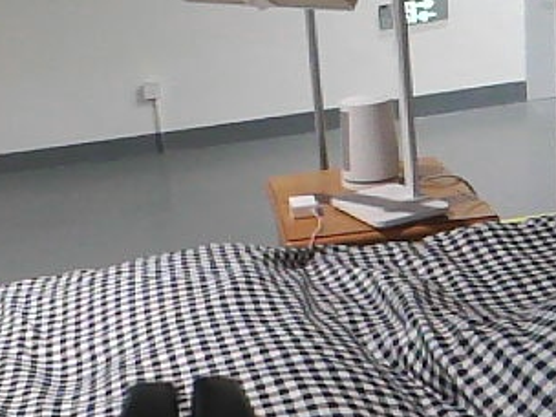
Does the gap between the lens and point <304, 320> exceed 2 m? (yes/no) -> No.
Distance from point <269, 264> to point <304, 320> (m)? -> 0.2 m.
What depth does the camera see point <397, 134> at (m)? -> 2.0 m.
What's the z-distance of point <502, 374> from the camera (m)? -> 0.9 m.
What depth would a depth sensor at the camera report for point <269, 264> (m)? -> 1.4 m.
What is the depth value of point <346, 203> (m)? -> 1.8 m.
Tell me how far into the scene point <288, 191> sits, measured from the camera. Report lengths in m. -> 2.0 m.
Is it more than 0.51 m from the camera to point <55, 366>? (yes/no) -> Yes.
